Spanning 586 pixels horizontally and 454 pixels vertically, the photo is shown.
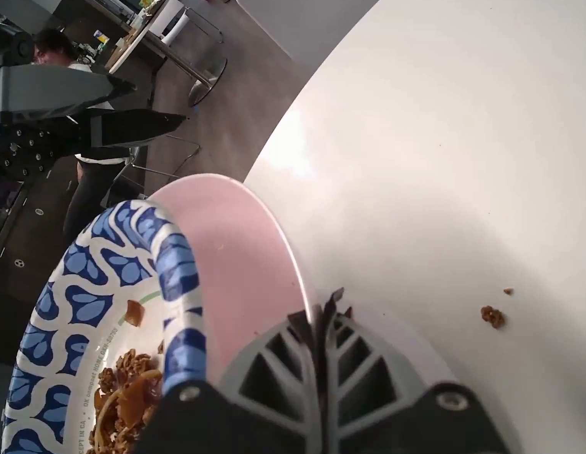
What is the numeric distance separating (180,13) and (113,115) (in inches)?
175.60

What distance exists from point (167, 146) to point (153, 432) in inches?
143.33

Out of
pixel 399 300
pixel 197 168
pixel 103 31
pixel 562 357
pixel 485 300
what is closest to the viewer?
pixel 562 357

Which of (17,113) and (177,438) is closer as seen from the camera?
(177,438)

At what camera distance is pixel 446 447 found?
6.1 cm

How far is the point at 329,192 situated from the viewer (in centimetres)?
31.1

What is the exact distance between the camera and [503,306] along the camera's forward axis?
17.5 cm

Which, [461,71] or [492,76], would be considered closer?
[492,76]

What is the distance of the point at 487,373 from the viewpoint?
0.167 meters

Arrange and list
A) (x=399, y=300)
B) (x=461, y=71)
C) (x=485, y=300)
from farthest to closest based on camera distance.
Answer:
1. (x=461, y=71)
2. (x=399, y=300)
3. (x=485, y=300)

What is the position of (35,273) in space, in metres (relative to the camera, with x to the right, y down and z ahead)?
(-1.380, 0.250, 1.919)

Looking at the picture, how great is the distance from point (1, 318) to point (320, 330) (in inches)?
89.10

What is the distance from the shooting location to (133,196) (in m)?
2.766

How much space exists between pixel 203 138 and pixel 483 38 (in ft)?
9.338

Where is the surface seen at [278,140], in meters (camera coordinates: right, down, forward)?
(-0.018, -0.097, 0.414)

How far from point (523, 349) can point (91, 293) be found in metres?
0.226

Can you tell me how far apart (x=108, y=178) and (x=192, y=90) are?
5.915ft

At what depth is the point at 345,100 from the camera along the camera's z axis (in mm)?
356

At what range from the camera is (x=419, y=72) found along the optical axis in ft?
0.975

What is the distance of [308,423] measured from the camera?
7.4 cm

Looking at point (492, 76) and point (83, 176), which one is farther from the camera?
point (83, 176)

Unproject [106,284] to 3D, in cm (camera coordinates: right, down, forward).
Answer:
(-10.3, 3.1, 20.4)

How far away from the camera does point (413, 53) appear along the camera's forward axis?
1.034ft
